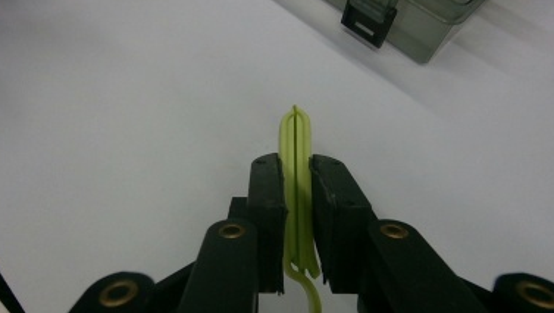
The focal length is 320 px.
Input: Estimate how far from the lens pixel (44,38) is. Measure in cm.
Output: 18.7 centimeters.
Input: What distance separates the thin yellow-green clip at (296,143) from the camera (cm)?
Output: 9.0 centimeters.
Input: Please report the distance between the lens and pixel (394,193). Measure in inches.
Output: 5.9 inches.
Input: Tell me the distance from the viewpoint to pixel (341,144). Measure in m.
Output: 0.159 meters.
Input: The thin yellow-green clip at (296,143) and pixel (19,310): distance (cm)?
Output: 13.8 centimeters.
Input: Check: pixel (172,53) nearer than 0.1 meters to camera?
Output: No.
